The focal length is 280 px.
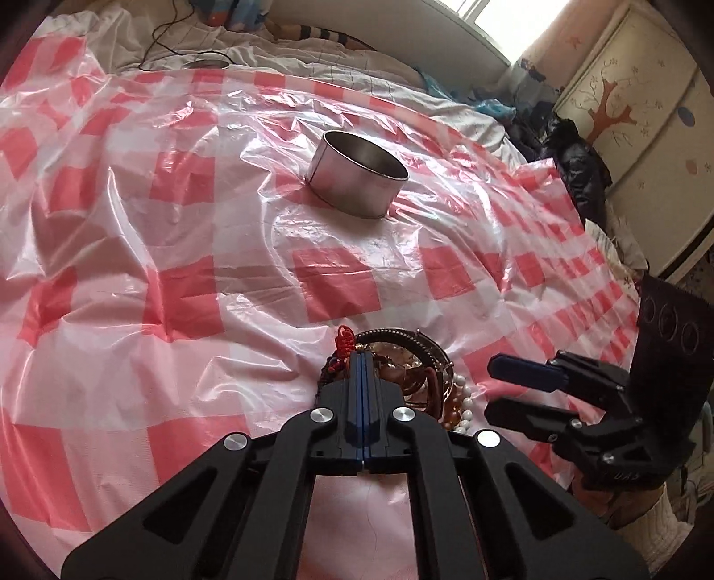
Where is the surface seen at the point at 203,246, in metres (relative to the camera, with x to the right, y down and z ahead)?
(-0.103, -0.030, 0.166)

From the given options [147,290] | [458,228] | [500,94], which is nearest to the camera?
[147,290]

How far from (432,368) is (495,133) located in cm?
103.5

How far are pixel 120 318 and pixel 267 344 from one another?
0.094 metres

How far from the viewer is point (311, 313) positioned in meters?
0.176

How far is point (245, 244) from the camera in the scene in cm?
17.7

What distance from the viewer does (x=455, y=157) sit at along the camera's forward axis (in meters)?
0.559

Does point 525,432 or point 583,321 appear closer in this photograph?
point 525,432

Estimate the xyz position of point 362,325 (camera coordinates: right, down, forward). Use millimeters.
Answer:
(5, 24, 189)

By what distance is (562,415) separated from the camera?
99 millimetres

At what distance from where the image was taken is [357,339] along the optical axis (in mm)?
171

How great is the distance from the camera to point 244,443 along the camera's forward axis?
0.065 metres

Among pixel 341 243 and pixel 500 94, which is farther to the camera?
pixel 500 94

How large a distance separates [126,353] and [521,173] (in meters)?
0.968

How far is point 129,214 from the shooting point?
0.455 feet

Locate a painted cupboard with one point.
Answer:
[633,98]

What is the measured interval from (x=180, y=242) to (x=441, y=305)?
0.212m

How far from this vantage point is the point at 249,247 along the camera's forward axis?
17.7 cm

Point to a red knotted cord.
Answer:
(344,341)
